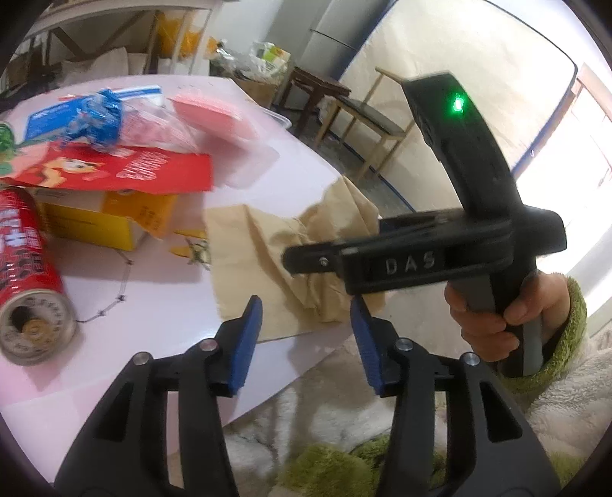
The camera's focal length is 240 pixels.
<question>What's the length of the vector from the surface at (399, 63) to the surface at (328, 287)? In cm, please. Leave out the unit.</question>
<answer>181.5</answer>
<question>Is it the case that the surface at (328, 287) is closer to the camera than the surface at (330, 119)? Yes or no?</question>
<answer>Yes.</answer>
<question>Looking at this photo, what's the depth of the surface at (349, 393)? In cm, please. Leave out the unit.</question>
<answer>14.8</answer>
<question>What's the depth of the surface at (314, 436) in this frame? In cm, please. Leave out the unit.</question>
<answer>12.6</answer>
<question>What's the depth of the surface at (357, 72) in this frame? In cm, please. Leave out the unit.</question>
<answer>145.6</answer>
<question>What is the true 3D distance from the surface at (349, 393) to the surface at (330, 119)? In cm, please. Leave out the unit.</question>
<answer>135.1</answer>
